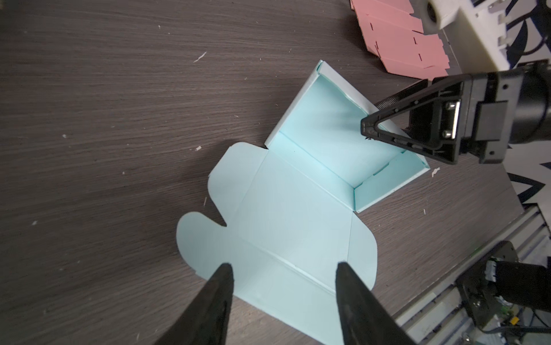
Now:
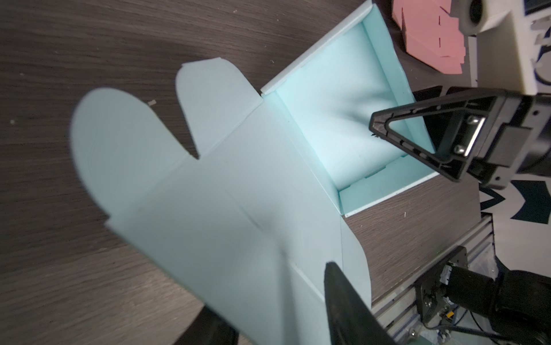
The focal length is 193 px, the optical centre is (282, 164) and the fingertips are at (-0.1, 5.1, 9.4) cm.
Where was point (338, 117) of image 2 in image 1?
[336, 129]
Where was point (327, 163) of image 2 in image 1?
[337, 169]
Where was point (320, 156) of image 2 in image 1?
[328, 166]
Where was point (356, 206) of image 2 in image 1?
[368, 201]
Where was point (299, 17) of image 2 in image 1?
[291, 70]
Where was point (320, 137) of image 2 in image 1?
[323, 152]
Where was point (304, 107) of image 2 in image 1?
[305, 132]
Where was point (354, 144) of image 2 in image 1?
[354, 149]
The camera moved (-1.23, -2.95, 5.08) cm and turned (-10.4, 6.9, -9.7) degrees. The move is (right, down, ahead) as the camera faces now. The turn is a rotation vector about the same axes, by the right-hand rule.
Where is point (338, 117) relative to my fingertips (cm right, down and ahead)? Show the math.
Match in image 1: (336, 129)
Lens distortion: small, but non-square pixels can throw off triangulation
Estimated depth: about 20.7 cm
Right of the camera: about 6.0 cm
Down from the camera: about -4.7 cm
From the fingertips = (right, down, depth) - fingertips = (6.0, -4.7, 20.7) - (-0.1, 5.1, 9.4) = (6.1, -9.8, 11.3) cm
Is that point where the fingertips would close? no
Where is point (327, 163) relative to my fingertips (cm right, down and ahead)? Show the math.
Match in image 1: (337, 169)
Lens distortion: small, but non-square pixels can throw off triangulation
Estimated depth: about 22.7 cm
Right of the camera = (x - centre x) * depth / focal length = (327 - 282) * 22.7 / 193 = 5.3 cm
Down from the camera = (y - centre y) * depth / focal length = (163 - 164) * 22.7 / 193 = -0.1 cm
From the fingertips = (right, down, depth) - fingertips = (5.3, -0.1, 22.7) - (-0.1, 5.1, 9.4) = (5.4, -5.2, 13.3) cm
Is that point where the fingertips would close? no
